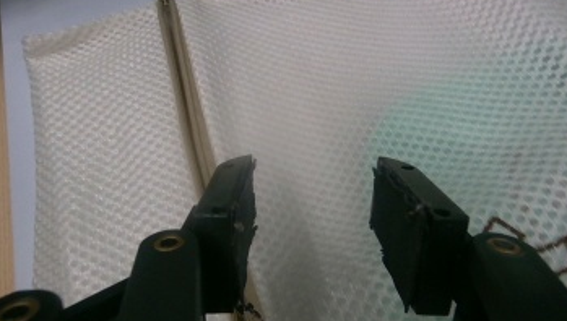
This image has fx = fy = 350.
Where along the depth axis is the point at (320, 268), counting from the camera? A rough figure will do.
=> Its depth is about 13 cm.
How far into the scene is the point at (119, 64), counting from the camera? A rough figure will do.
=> Roughly 18 cm.
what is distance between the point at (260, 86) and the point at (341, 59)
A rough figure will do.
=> I get 4 cm.
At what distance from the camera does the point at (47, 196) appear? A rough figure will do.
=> Roughly 15 cm.
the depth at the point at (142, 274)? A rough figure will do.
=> Approximately 6 cm.
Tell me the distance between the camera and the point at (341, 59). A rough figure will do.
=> It's about 18 cm away.
